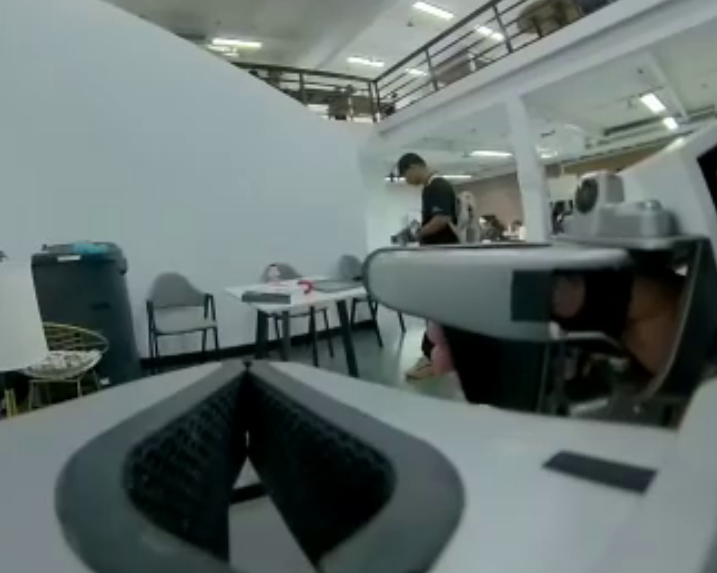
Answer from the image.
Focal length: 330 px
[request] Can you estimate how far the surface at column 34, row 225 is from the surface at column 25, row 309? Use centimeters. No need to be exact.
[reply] Approximately 225 centimeters
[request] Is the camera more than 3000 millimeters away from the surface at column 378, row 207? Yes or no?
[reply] Yes
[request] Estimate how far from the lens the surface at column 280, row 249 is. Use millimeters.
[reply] Approximately 3051 millimeters
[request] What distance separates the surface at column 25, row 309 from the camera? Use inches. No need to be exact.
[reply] Approximately 15 inches
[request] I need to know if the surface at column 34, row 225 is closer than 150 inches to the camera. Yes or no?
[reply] Yes
